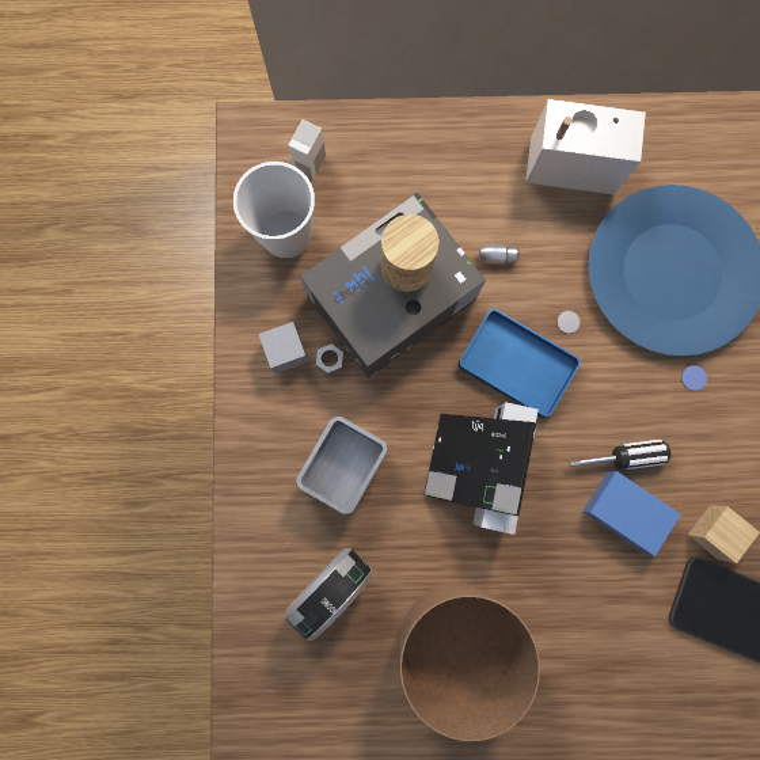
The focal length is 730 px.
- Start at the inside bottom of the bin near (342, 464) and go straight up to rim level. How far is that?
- 44 mm
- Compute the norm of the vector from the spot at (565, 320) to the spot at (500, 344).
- 71 mm
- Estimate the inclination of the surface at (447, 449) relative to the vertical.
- 40 degrees
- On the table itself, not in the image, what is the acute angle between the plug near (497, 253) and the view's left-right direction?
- 2 degrees
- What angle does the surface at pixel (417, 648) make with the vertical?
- 90 degrees
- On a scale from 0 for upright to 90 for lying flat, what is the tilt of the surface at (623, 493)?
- 90 degrees
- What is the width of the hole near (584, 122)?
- 25 mm
